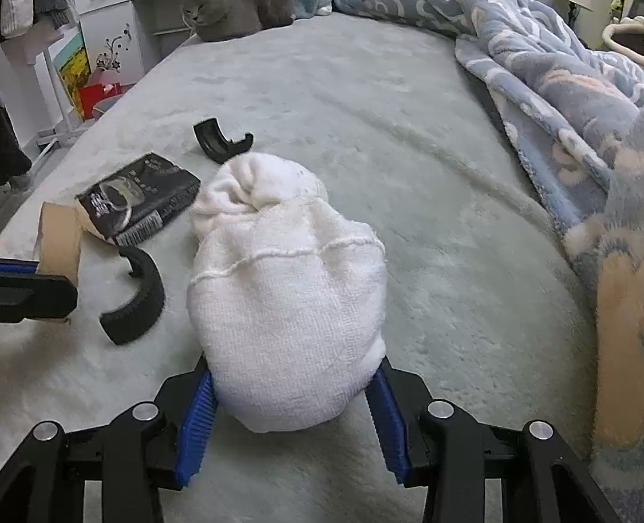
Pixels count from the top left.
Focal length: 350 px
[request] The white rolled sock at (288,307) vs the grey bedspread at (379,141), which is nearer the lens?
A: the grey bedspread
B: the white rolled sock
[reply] B
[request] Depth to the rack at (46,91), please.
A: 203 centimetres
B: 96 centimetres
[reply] B
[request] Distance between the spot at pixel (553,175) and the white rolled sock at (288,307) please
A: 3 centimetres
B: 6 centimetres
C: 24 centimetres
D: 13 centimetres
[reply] C
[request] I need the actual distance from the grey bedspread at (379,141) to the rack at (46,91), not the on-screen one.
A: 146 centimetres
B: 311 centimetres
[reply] A
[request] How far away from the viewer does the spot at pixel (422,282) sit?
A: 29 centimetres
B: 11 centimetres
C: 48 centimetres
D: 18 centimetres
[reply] D
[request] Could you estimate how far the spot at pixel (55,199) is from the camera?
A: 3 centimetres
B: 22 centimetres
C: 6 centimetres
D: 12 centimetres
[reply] B
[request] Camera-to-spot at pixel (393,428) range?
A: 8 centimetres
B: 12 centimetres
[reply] A
